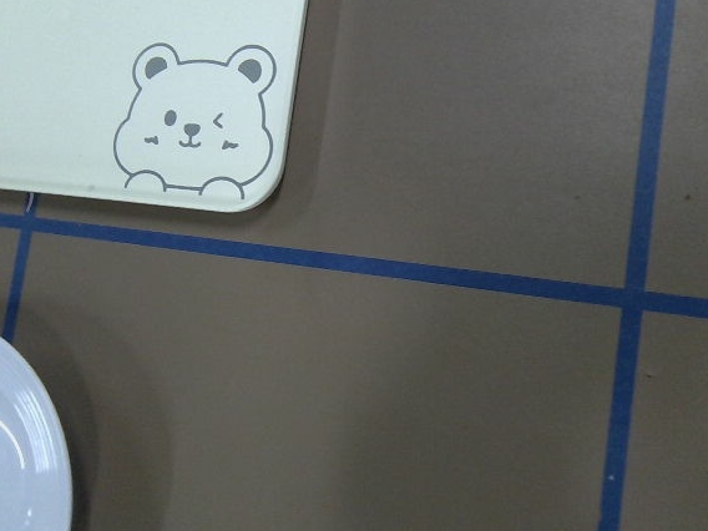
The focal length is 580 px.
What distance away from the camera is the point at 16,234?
1.336ft

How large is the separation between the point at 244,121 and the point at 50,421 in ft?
0.71

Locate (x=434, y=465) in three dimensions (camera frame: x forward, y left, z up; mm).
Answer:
(321, -45, -111)

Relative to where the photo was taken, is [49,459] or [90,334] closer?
[49,459]

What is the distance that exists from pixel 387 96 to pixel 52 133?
23.9 centimetres

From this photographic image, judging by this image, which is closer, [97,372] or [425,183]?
[425,183]

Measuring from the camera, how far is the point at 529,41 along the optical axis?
0.33m

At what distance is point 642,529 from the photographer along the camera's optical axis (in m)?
0.29

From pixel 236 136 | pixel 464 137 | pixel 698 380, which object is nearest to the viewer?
pixel 698 380

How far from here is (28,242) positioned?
40.4 cm

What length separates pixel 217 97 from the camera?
37.6 cm

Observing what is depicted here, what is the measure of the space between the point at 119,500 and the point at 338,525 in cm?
14.5

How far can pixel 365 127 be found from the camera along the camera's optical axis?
35.0 cm

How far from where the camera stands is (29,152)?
0.41 m

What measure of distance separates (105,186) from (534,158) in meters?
0.28

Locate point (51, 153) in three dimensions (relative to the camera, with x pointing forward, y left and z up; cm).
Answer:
(40.4, 21.2, 7.8)

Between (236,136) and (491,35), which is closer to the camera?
(491,35)

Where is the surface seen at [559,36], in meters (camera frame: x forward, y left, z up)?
(0.326, -0.116, 0.130)

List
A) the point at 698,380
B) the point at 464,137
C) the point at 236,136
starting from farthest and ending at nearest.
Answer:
the point at 236,136
the point at 464,137
the point at 698,380

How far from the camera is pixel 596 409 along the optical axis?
0.995ft

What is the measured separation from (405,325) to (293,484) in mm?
115

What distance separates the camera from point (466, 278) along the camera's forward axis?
1.071ft

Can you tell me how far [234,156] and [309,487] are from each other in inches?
8.20
